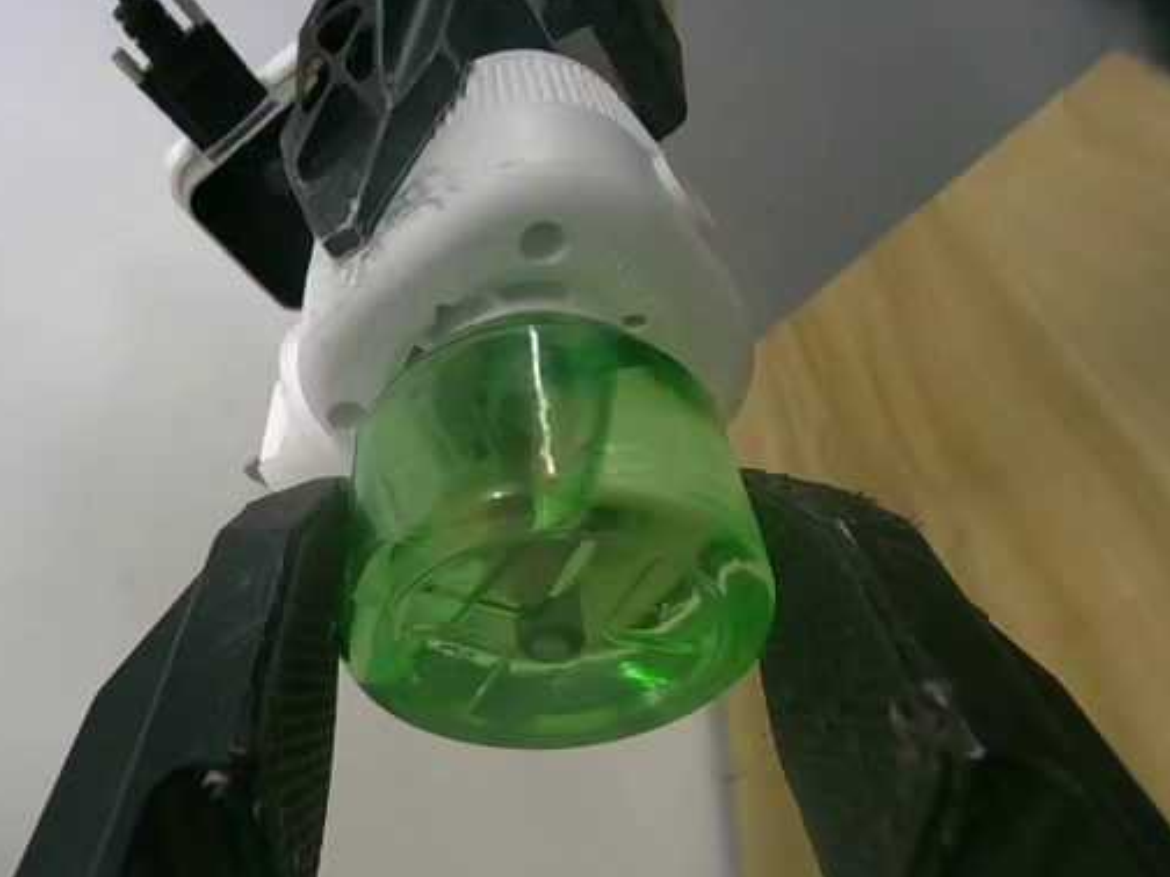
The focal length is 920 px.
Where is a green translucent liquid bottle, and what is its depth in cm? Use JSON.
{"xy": [565, 581], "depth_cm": 8.3}
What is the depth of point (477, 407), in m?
0.09
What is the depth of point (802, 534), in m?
0.08
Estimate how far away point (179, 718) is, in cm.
6.3
